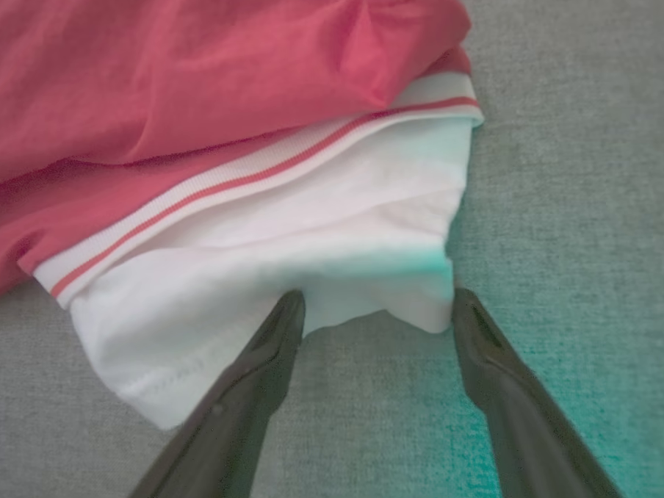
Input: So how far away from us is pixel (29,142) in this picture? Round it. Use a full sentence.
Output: Relative to the camera, pixel (29,142) sits at a depth of 14 centimeters.
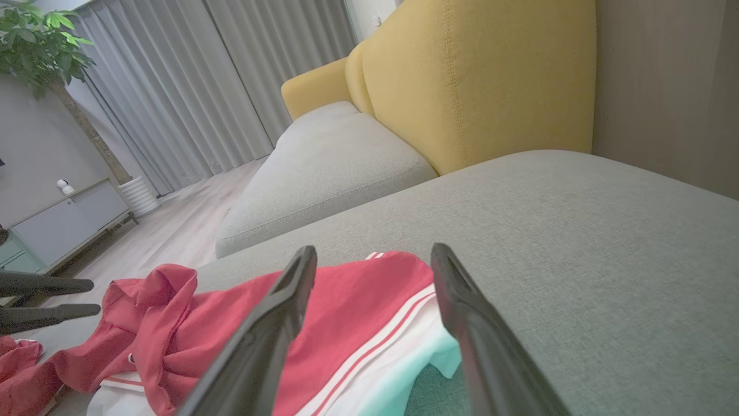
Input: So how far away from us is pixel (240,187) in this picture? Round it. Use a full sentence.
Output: Relative to the camera, pixel (240,187) sits at a depth of 258 centimeters.
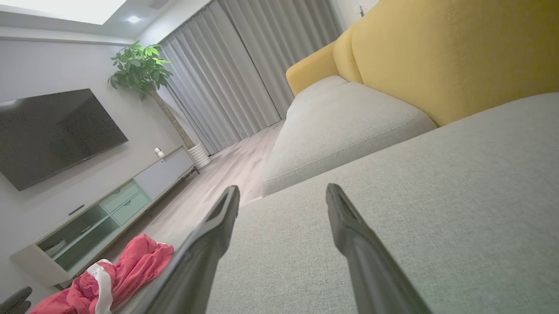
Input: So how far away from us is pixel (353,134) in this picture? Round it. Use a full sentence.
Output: Relative to the camera, pixel (353,134) sits at a depth of 65 centimeters.
